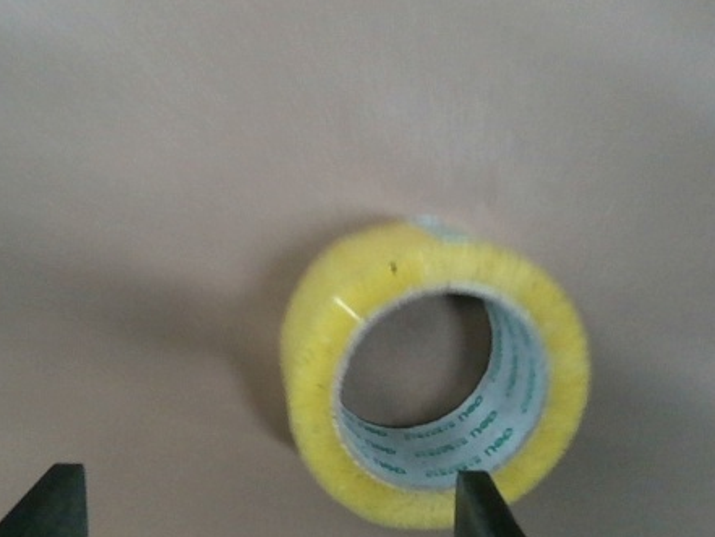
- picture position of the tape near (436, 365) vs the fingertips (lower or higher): higher
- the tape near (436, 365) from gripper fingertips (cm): 12
